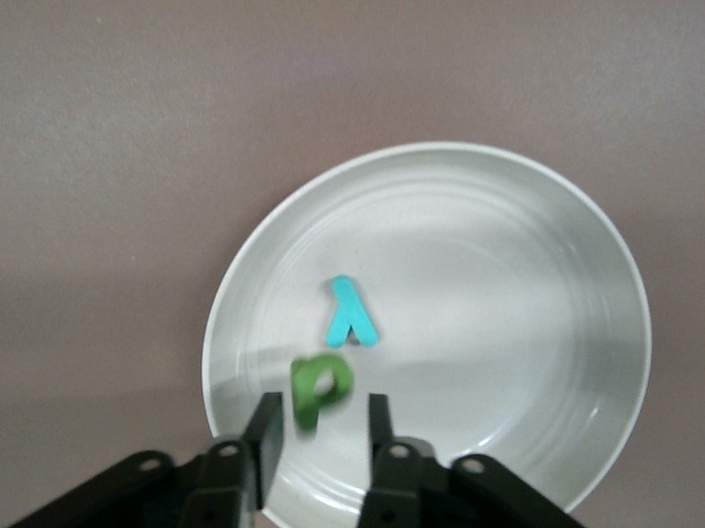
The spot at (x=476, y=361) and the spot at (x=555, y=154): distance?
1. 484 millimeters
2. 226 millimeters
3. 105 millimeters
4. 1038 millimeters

3

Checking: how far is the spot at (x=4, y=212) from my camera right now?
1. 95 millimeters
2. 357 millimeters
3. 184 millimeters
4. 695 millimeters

3

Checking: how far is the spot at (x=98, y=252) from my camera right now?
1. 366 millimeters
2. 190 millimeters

2

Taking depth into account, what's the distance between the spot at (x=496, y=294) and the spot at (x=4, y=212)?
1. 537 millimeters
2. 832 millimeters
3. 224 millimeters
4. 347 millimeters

3

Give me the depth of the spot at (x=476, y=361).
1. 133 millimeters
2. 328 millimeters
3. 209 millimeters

3

